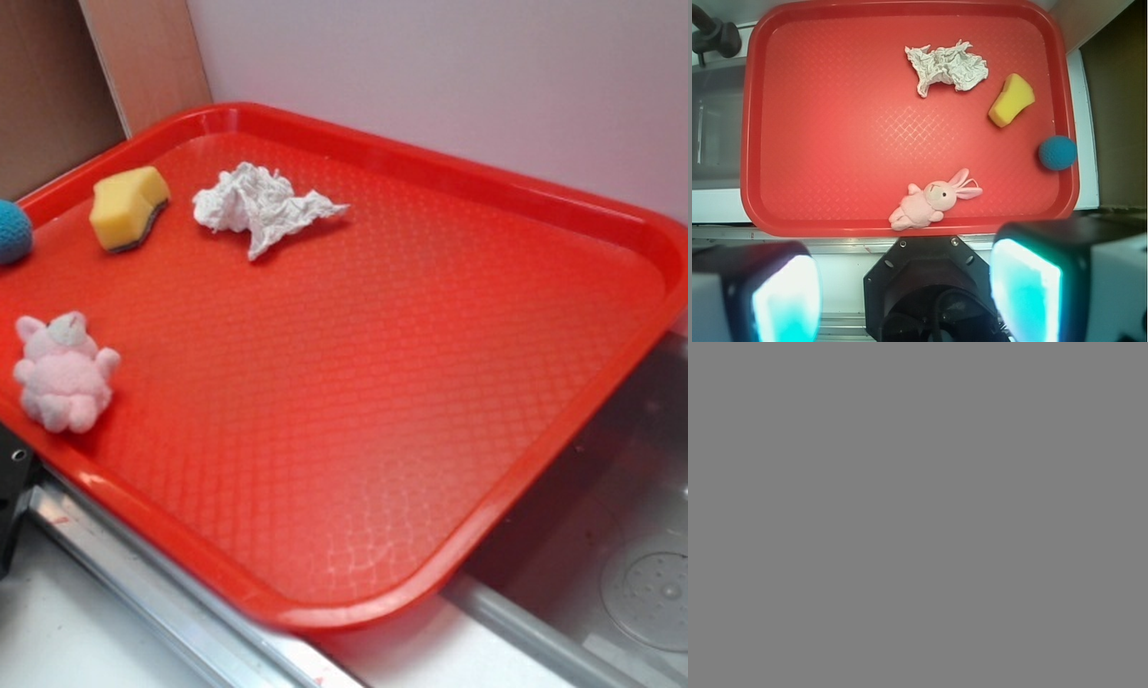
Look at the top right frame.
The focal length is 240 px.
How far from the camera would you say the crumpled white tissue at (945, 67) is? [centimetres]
26.1 cm
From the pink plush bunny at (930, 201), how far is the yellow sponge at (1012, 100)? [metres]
0.149 m
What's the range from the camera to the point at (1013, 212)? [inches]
11.1 in
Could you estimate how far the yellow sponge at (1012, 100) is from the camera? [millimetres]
264 mm
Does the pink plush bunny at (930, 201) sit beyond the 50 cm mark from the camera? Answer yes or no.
No
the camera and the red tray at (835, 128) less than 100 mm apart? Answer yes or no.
No
